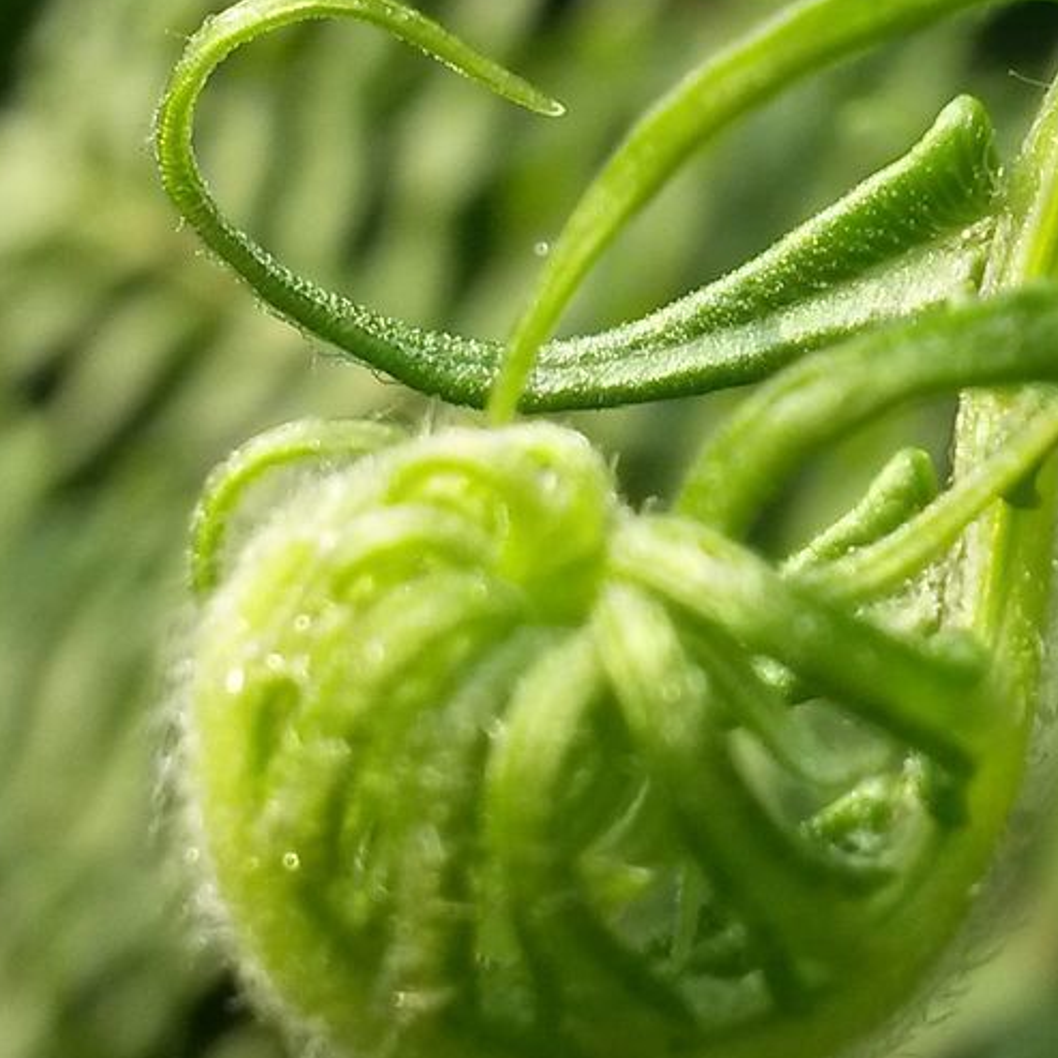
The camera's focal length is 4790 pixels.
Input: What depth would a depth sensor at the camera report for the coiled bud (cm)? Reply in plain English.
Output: Depth: 11.8 cm.
